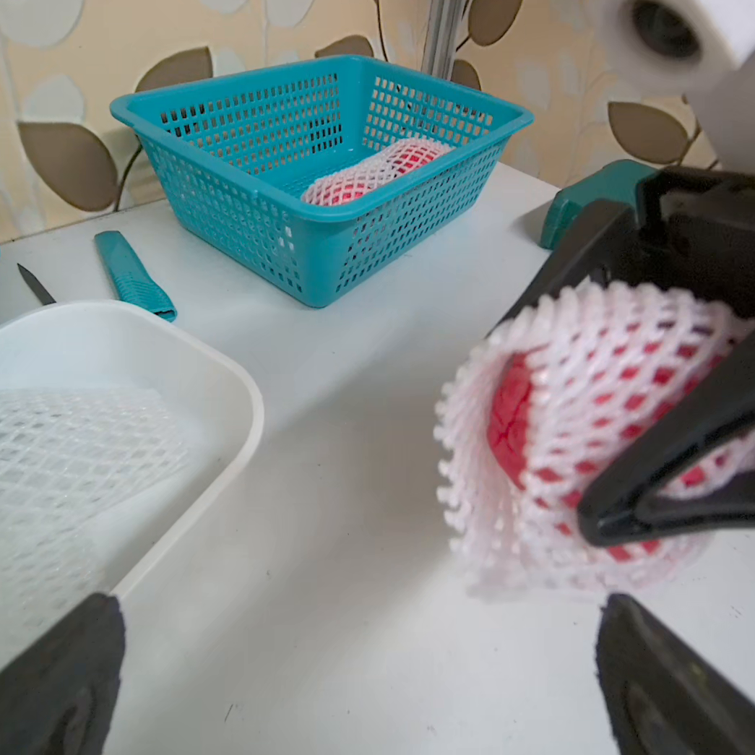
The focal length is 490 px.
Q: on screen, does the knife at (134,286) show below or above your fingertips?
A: above
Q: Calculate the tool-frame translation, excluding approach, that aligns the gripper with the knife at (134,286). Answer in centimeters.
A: left by 17.5 and down by 4.4
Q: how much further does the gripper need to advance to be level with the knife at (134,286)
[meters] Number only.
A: 0.291
